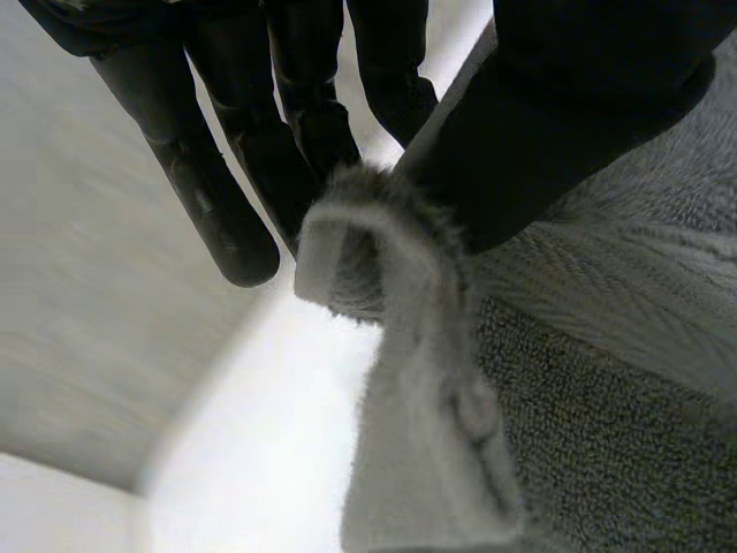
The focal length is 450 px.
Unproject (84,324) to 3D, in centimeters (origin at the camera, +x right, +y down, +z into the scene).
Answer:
(-32.8, 5.1, 51.6)

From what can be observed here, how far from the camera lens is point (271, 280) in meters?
0.61

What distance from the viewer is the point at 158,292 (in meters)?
0.55

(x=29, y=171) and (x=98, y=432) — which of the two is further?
(x=98, y=432)

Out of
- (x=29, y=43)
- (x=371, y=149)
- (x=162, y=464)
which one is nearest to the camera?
(x=29, y=43)

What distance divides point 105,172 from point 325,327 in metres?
0.30

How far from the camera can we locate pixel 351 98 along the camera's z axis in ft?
2.01

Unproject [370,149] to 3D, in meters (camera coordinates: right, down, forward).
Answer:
(0.001, -0.183, 0.632)

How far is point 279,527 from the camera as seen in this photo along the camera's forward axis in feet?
1.14

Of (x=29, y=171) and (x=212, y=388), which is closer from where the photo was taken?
(x=29, y=171)

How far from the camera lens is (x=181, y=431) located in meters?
0.55

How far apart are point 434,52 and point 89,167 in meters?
0.48

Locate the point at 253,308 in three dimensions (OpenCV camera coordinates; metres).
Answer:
(-0.153, 0.037, 0.600)

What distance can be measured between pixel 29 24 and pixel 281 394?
0.44m

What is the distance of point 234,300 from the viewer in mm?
592

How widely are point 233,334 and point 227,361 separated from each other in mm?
41

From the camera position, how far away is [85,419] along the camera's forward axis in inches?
21.10

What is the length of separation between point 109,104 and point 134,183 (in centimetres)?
8.6

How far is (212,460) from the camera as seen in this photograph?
0.46 metres

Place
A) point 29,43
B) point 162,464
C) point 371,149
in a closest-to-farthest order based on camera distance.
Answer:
point 29,43 < point 162,464 < point 371,149

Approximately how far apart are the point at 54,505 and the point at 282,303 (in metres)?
0.31

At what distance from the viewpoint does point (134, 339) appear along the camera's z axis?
544mm

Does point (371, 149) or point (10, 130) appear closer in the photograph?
point (10, 130)
